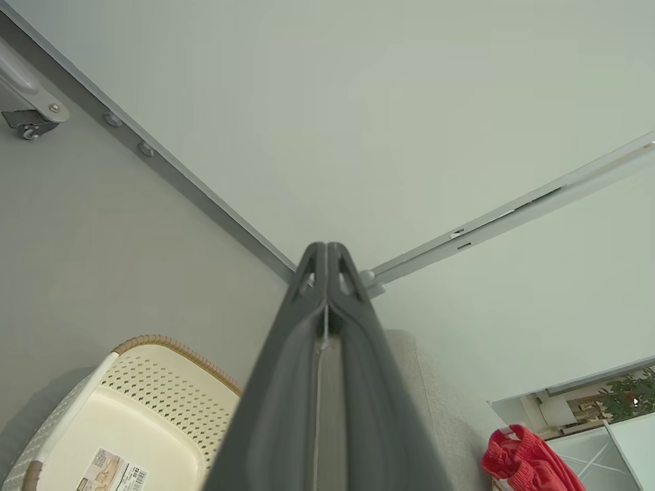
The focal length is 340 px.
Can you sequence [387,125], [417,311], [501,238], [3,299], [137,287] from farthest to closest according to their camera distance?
[417,311]
[501,238]
[387,125]
[137,287]
[3,299]

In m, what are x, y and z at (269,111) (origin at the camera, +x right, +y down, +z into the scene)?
(-0.112, -0.259, 0.637)

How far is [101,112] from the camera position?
2.240ft

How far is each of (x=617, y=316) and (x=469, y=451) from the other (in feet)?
2.744

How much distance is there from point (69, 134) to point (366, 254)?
2.287 ft

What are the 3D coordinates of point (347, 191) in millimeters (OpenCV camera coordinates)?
(47, -123, 760)

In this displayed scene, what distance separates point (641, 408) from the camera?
3613 mm

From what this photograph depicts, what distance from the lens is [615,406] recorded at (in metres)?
3.732

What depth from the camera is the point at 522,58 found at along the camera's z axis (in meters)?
0.577

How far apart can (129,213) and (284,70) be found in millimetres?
403

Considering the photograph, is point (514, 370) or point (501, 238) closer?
point (501, 238)

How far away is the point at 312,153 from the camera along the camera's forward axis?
0.696 m

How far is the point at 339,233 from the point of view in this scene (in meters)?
0.841

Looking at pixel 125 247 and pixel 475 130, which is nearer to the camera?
pixel 125 247

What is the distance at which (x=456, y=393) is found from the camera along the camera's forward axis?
2.158ft

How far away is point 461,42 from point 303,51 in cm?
26.9

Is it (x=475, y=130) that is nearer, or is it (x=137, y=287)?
(x=137, y=287)

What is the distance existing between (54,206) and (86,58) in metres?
0.280

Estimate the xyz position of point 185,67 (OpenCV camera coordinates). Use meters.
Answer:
(-0.255, -0.322, 0.581)

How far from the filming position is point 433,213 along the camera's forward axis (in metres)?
0.805

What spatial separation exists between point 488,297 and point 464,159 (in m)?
0.478

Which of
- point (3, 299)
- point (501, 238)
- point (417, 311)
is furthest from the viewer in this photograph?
point (417, 311)

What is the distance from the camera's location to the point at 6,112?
471 millimetres
